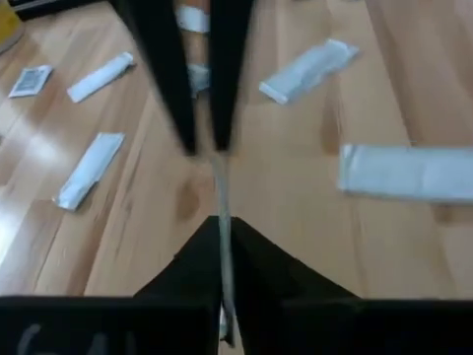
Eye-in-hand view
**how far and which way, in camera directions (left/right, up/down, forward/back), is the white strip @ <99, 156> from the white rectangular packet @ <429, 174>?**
9.6 in to the left / 0.7 in up / 4.0 in forward.

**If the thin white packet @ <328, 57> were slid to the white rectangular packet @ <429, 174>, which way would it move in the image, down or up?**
Down.

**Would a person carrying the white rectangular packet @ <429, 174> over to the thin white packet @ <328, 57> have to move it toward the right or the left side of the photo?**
Left.

